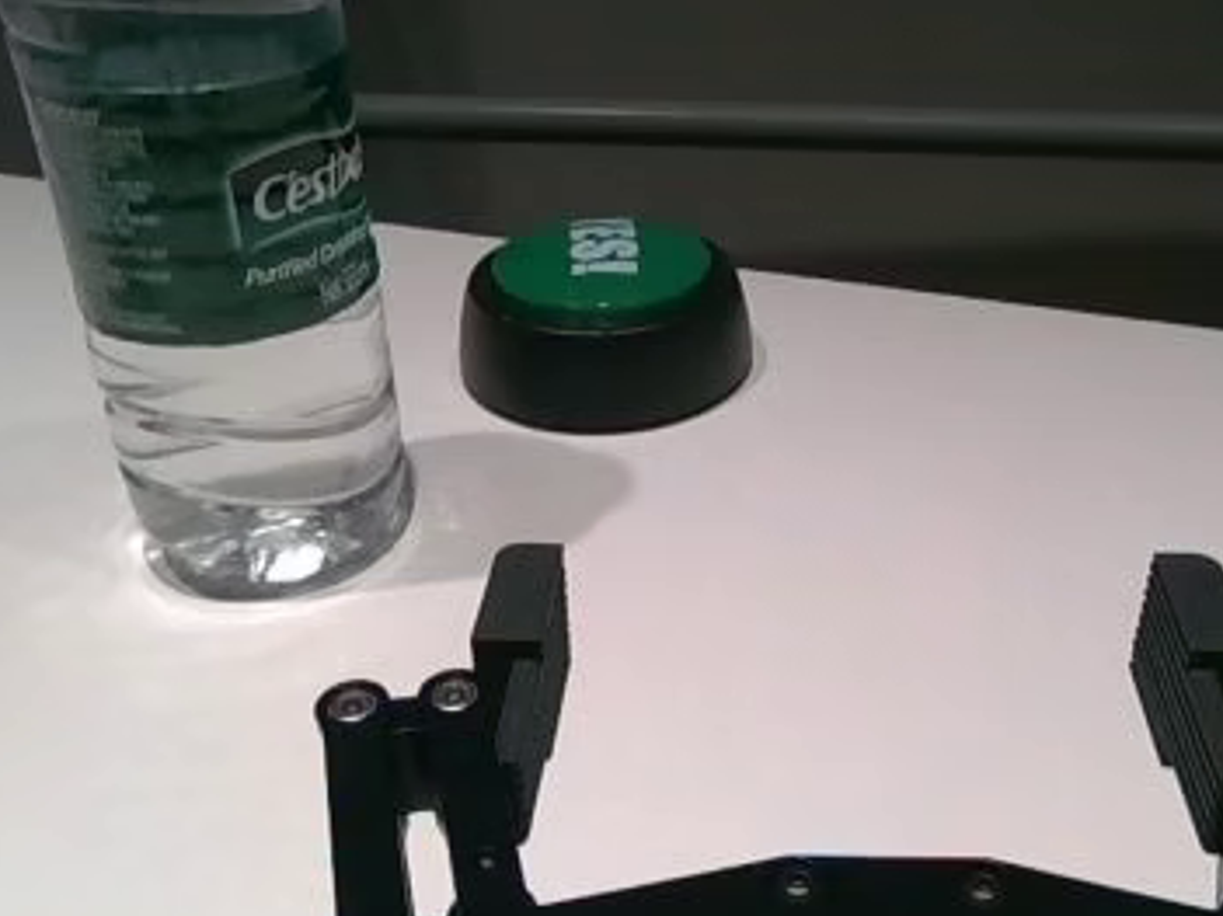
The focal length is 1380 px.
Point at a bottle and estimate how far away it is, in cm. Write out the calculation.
Location: (179, 92)
Opposite edges: (28, 111), (348, 40)
Size in the image = √((348 − 28)² + (111 − 40)²) = 328 px
Actual size ≈ 6.0 cm
Distance from the camera = focal length × actual size ÷ size in the image = 1380 × 6.0 ÷ 328 = 25.2 cm
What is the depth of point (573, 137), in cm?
73.1
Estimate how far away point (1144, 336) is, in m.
0.42
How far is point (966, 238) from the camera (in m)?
0.91
